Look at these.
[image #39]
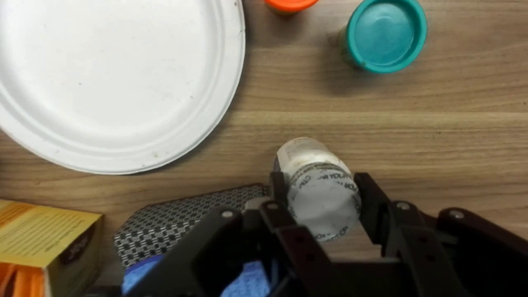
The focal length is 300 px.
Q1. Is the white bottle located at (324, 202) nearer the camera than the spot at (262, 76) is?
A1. Yes.

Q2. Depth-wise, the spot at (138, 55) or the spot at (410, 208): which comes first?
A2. The spot at (410, 208).

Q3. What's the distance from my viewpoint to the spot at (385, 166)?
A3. 27.3 cm.

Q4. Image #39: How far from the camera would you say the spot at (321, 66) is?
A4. 25.1 cm.

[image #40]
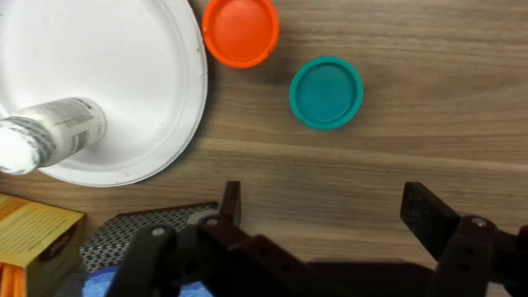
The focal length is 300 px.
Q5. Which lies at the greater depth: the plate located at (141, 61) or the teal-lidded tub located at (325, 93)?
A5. The plate.

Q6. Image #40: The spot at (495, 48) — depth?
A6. 24.4 cm.

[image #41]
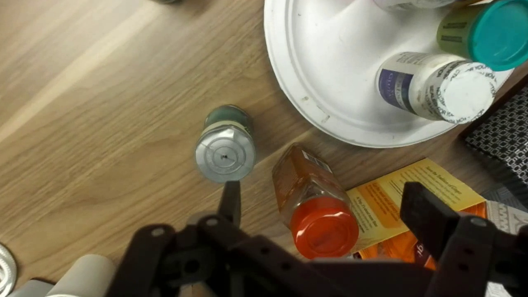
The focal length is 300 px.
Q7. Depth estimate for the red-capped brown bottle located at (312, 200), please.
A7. 20.4 cm.

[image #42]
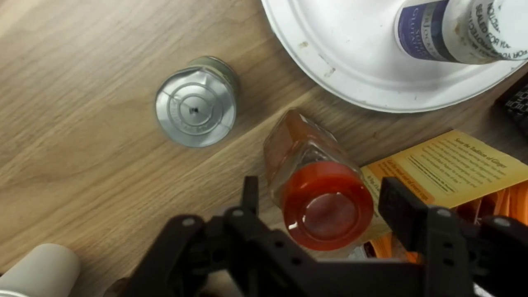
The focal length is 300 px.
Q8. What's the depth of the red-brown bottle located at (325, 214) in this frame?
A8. 14.3 cm.

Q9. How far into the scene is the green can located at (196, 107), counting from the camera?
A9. 16.3 cm.

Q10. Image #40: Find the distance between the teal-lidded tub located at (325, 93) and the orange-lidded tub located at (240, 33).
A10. 7.2 cm.

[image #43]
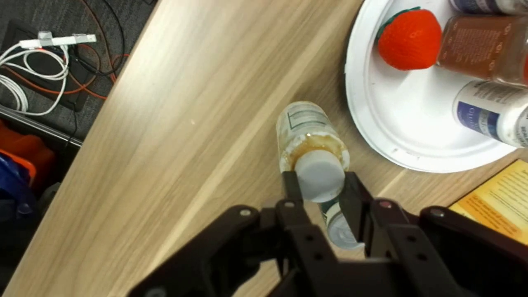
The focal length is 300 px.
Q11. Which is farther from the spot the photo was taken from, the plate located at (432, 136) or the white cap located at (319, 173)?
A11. The plate.

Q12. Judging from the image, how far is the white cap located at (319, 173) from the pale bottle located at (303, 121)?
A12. 4.6 cm.

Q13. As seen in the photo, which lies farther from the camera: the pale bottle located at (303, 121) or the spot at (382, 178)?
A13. The spot at (382, 178).

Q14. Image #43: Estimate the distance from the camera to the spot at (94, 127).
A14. 28.1 cm.

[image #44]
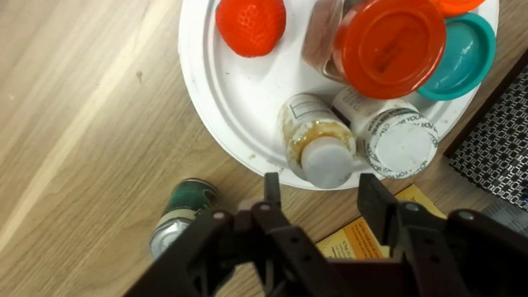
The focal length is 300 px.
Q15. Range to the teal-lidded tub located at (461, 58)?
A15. 18.5 cm.

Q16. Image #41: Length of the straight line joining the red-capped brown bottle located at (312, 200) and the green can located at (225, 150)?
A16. 7.0 cm.

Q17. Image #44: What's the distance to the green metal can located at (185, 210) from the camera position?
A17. 22.1 cm.

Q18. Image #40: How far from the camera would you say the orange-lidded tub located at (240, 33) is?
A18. 20.4 cm.

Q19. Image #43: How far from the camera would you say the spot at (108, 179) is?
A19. 30.5 cm.

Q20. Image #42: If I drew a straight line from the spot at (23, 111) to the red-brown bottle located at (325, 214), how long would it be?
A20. 23.1 cm.

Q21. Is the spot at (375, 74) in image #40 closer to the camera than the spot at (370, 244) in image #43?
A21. No.

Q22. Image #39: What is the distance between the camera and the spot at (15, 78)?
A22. 24.4 cm.

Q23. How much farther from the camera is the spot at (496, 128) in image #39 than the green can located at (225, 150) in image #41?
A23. 5.0 cm.

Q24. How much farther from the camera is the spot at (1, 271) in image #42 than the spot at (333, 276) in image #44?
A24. 20.1 cm.

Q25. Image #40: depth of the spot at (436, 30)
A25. 24.2 cm.

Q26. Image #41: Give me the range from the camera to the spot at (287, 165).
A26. 26.1 cm.

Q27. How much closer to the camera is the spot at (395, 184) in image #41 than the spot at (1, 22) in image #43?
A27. 90.1 cm.

